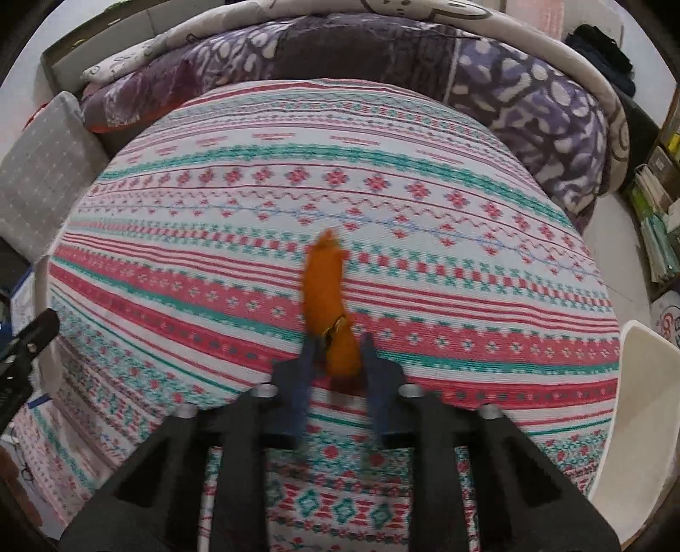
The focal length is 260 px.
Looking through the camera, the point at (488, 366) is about 11.7 cm away.
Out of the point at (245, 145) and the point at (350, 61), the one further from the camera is the point at (350, 61).
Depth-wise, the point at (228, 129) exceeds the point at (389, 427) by 15.8 cm.
